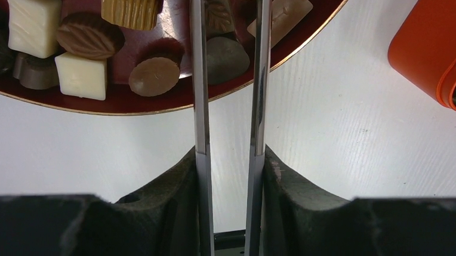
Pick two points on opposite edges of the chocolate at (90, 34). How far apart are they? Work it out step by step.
Real size ≈ 2.7 cm
Edges: (84, 57), (97, 15)
Size in the image = √((97 - 84)² + (57 - 15)²) = 44 px
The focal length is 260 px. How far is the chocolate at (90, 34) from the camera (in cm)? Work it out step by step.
Distance from the camera = focal length · real size / size in the image = 260 · 2.7 / 44 = 16.0 cm
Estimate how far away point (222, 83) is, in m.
0.17
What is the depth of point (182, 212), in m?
0.06
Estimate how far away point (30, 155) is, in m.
0.22
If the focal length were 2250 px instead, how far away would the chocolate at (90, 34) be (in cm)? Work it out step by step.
Distance from the camera = focal length · real size / size in the image = 2250 · 2.7 / 44 = 138.1 cm
